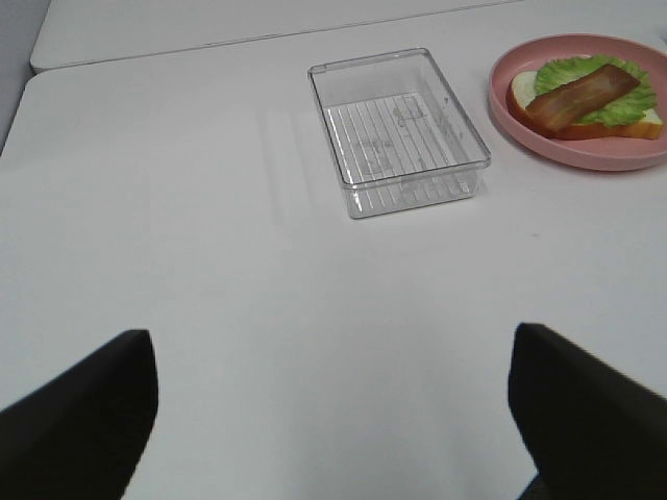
[request] Depth estimate for point 381,88, please.
[reply] approximately 58.2 centimetres
[request] Tell me how far into the scene point 139,252 sits, measured from the camera.
[reply] approximately 45.9 centimetres
[request] I want to know how far point 588,388 is from point 438,320.
[reply] approximately 31.7 centimetres
[request] camera to point 642,338 distance pls
[reply] approximately 38.3 centimetres
[request] Camera-to-point 271,76 range?
[reply] approximately 62.8 centimetres
[request] Who is nearer to the camera, point 438,320 or point 282,86?
[reply] point 438,320
[request] Can you tell how far point 588,388 is from the camera?
[reply] approximately 9.0 centimetres
